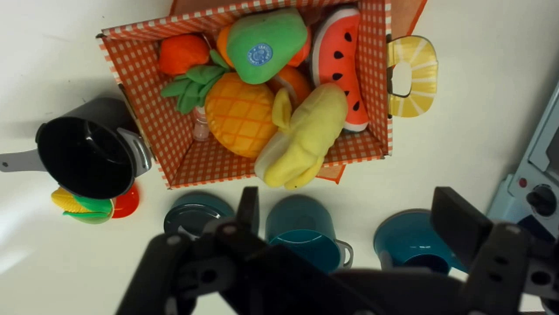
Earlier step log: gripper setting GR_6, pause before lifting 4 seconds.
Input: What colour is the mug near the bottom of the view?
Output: The mug is teal.
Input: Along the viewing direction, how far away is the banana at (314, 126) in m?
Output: It's 0.313 metres away.
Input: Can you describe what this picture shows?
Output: A dark gripper hovers over a white surface holding a checkered box of soft toy fruit, with a dark pot, some teal cookware and part of a light blue object with a dark knob around it.
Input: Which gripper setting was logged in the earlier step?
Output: The logged gripper setting was GR_6.
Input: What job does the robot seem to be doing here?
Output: It seems to be sorting or picking up toy food and cookware, though the exact task isn't clear.
